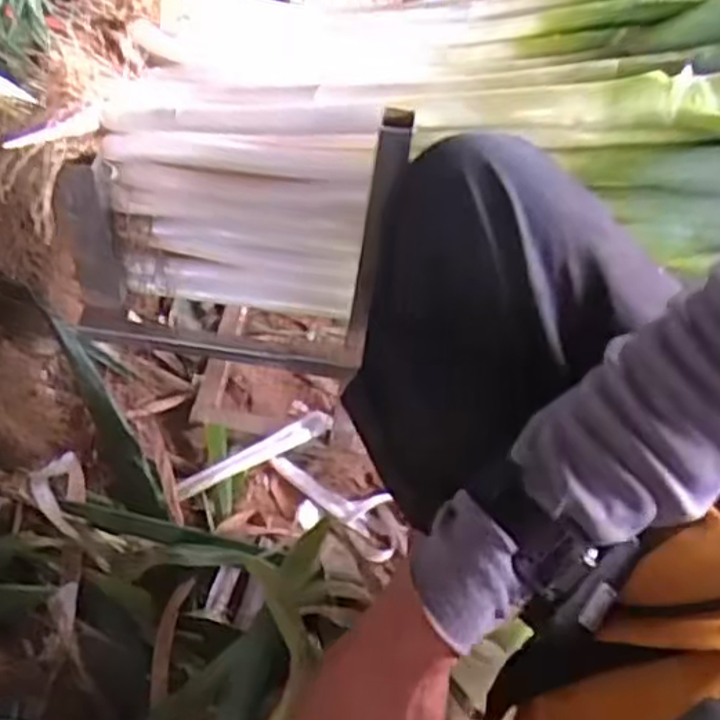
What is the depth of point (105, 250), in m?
0.661
